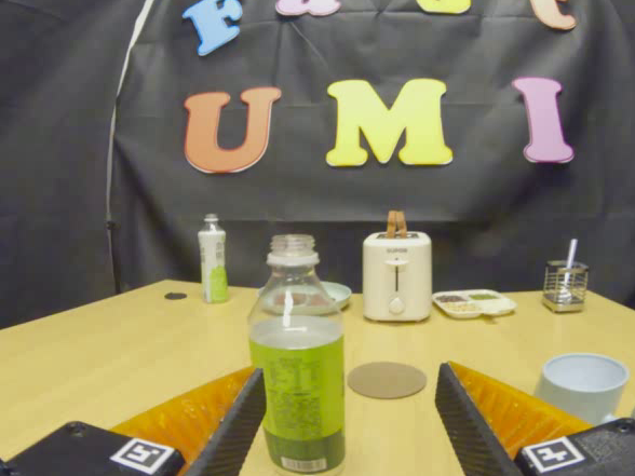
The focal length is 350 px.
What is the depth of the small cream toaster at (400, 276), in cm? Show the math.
Real size ≈ 12.3 cm
Edge pixels: (363, 276), (431, 276)
Size in pixels = 431 - 363 = 68 px
Depth = focal length · real size / size in pixels = 350 · 12.3 / 68 = 63.3 cm
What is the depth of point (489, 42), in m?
0.85
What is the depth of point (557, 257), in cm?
84.1
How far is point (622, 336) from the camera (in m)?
0.42
